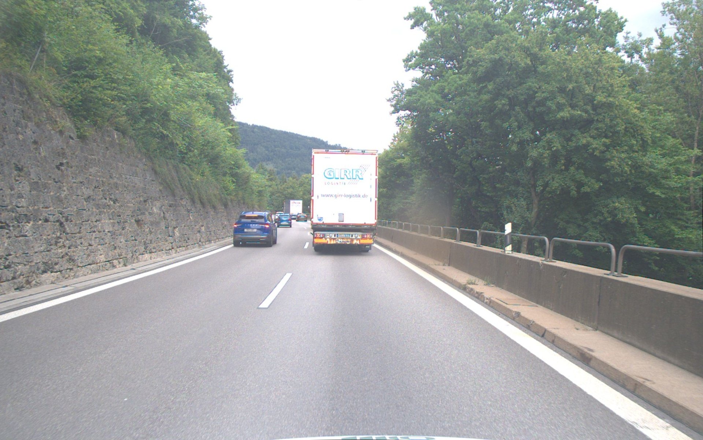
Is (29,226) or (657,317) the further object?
(29,226)

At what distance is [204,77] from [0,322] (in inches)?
608

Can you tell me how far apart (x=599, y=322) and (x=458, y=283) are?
578 centimetres

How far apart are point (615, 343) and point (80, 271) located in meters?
11.4

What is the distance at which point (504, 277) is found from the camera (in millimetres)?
12347

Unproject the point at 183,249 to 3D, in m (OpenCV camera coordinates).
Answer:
(-6.71, 1.22, 22.84)

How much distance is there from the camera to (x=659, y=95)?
99.9ft

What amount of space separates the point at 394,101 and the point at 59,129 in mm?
35354

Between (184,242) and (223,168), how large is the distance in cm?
1596

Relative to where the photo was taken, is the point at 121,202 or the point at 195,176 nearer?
the point at 121,202

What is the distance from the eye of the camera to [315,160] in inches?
869

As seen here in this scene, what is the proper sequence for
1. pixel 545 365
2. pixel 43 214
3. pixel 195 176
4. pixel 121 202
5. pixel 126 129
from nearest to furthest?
1. pixel 545 365
2. pixel 43 214
3. pixel 121 202
4. pixel 126 129
5. pixel 195 176

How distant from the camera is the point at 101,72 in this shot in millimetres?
15658

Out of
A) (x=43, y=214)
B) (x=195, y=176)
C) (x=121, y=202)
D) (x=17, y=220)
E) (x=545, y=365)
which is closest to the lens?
(x=545, y=365)

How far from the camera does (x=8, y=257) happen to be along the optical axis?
1078 cm

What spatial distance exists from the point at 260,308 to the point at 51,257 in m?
5.44

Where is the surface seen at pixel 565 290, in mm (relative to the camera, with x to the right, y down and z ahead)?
(3215, 1097, 9135)

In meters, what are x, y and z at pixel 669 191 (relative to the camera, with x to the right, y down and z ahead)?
(15.50, -1.17, 29.35)

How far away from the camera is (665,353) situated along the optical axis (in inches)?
247

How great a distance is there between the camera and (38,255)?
11.8 m

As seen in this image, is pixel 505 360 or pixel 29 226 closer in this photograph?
pixel 505 360

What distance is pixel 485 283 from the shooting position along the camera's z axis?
513 inches

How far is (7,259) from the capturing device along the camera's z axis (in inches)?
418
